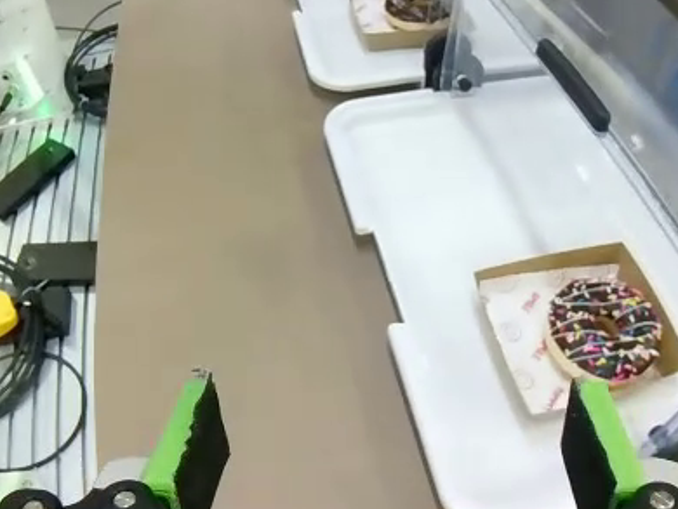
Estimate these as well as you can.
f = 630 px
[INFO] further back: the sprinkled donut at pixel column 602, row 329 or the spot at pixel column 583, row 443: The sprinkled donut at pixel column 602, row 329.
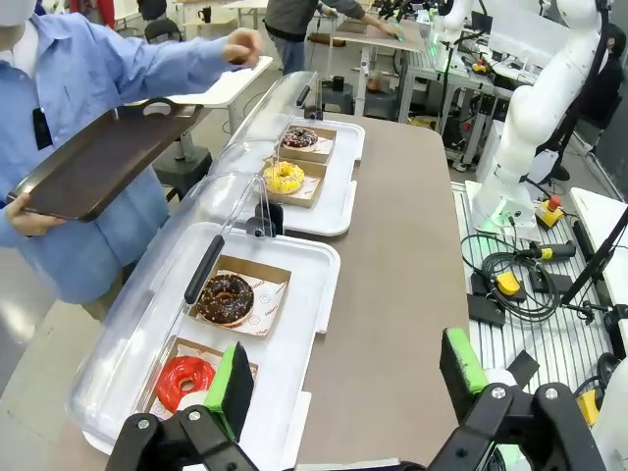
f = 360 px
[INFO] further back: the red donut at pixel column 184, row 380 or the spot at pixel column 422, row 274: The spot at pixel column 422, row 274.
